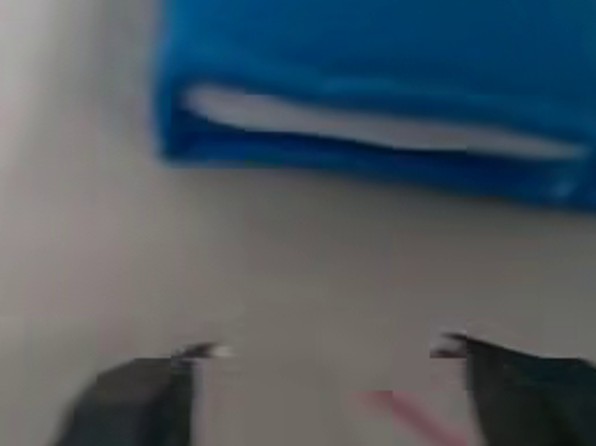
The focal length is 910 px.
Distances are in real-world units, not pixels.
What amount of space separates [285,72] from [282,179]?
2.3cm

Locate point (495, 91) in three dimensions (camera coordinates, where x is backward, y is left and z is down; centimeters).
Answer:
(-14.3, -3.0, -2.0)

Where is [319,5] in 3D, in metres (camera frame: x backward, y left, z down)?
(-0.145, -0.003, -0.034)

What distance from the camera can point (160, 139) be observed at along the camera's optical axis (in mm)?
142

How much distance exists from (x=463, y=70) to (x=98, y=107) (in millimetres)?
60

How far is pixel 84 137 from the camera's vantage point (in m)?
0.15

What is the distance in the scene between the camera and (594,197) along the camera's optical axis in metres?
0.16

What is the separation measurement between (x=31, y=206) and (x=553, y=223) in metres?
0.09

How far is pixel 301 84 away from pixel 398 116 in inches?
0.62

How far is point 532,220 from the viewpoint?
0.16 m

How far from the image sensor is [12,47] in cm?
15.6

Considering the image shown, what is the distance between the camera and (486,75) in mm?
144

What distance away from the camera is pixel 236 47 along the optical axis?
136mm

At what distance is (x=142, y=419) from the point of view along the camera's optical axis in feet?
0.24

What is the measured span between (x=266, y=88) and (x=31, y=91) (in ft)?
0.14

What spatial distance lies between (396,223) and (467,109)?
0.02 metres

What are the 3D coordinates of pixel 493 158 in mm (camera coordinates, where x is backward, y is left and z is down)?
(-150, -31, -10)

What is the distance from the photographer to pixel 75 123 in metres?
0.15
